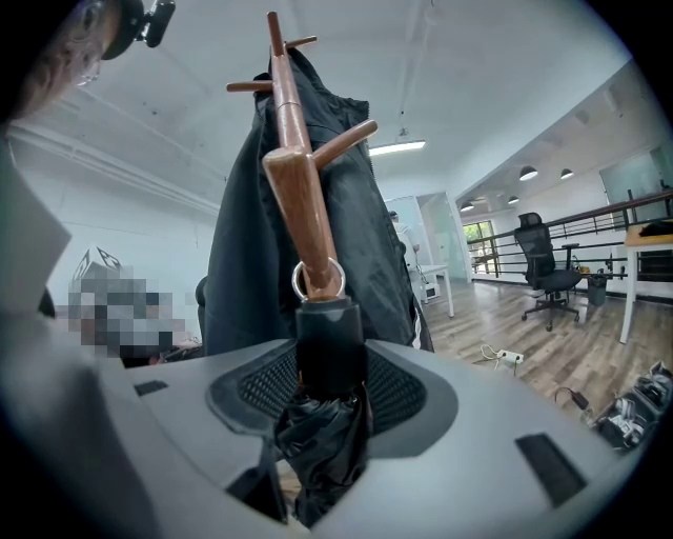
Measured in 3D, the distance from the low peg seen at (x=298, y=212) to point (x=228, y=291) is 6.4 inches.
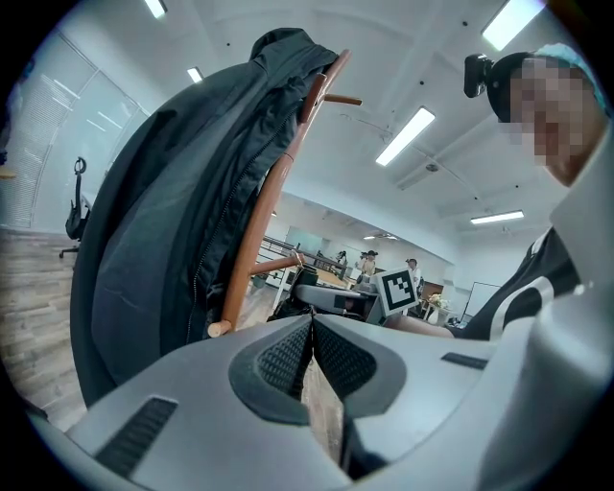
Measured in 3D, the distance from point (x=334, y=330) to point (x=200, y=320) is 8.4 inches.
